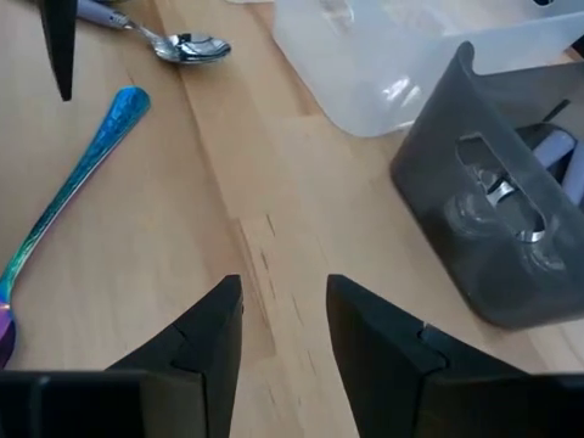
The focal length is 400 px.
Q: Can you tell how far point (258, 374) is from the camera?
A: Approx. 6.9 in
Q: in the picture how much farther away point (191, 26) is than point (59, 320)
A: Approx. 4.6 in
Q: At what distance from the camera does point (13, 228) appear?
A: Approx. 6.8 in
